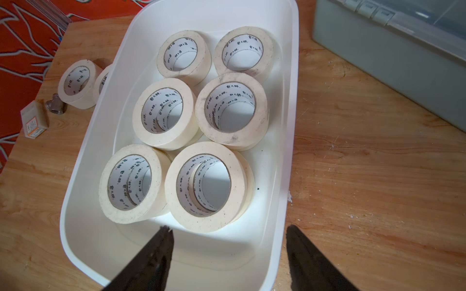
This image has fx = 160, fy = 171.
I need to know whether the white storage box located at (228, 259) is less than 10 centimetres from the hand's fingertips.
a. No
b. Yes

a.

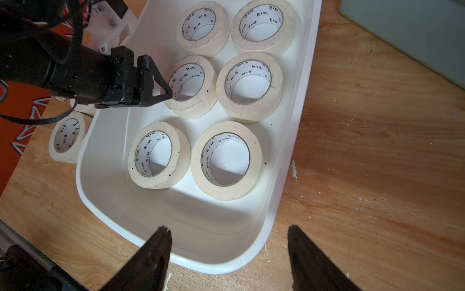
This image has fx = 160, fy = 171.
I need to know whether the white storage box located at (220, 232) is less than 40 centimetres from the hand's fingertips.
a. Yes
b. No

a.

